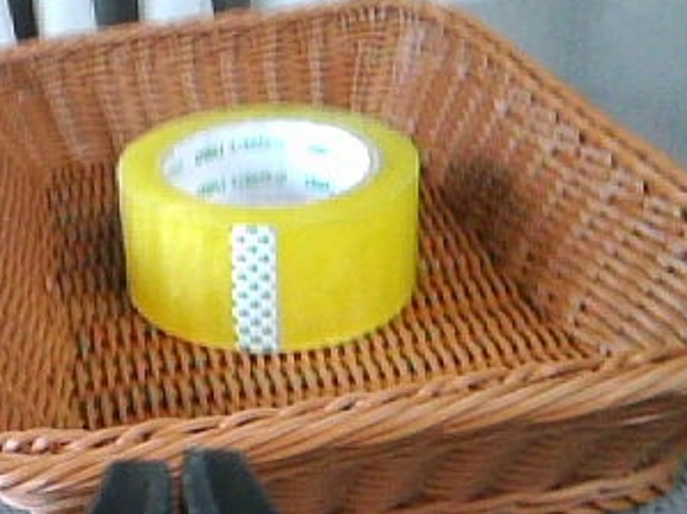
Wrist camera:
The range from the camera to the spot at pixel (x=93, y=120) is 0.537m.
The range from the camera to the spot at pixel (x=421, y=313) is 0.411m.
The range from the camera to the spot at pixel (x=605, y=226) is 0.394m.
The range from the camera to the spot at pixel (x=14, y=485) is 0.241m.
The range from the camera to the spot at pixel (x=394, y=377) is 0.375m.
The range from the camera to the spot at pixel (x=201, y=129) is 0.437m.
